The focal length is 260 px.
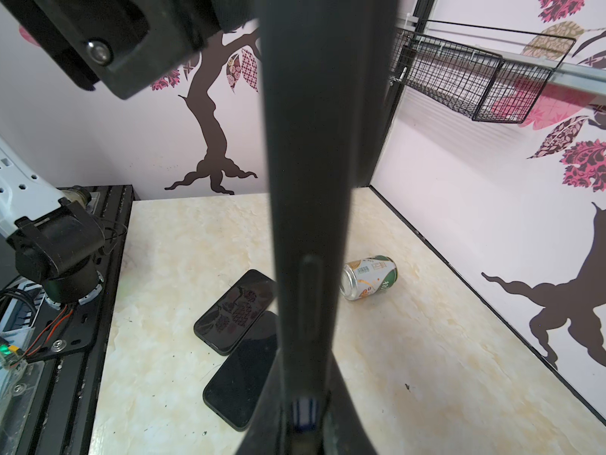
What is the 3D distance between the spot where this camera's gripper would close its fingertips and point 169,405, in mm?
333

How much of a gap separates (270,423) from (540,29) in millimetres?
714

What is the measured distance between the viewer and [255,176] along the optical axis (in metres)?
0.780

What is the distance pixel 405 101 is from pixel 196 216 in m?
0.680

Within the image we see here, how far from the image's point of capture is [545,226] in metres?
0.499

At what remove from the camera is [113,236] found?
51.3cm

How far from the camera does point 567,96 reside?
44.6 centimetres

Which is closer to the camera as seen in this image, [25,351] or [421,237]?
[25,351]

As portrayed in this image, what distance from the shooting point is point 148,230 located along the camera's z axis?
54.8cm

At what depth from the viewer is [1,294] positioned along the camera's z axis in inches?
15.13

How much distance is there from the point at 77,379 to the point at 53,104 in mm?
507

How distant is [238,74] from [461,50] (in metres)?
0.515

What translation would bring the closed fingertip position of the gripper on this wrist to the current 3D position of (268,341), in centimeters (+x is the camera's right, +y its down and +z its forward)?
(-5.4, 12.0, 31.3)

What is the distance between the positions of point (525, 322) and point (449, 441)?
0.334m

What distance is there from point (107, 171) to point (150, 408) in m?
0.536

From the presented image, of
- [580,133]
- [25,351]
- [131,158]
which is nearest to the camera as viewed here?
[25,351]

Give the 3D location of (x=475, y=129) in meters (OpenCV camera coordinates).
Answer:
(0.409, -0.219, 0.592)

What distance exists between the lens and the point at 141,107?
56.8 centimetres

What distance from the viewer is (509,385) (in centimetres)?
43.8

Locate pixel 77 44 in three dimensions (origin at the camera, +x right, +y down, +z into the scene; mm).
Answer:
(-81, -62, 89)

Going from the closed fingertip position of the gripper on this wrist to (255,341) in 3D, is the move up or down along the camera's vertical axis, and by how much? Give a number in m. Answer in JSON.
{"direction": "down", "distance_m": 0.118}

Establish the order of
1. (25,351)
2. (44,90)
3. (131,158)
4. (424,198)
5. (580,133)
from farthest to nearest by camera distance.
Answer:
(424,198) → (131,158) → (44,90) → (580,133) → (25,351)

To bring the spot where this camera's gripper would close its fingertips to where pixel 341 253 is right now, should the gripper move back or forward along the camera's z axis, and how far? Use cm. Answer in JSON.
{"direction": "back", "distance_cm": 5.2}

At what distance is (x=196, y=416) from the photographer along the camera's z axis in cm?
33.1

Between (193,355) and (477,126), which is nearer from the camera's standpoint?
(193,355)

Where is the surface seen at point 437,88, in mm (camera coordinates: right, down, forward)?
(350, -340, 648)

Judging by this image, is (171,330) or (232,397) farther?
(171,330)
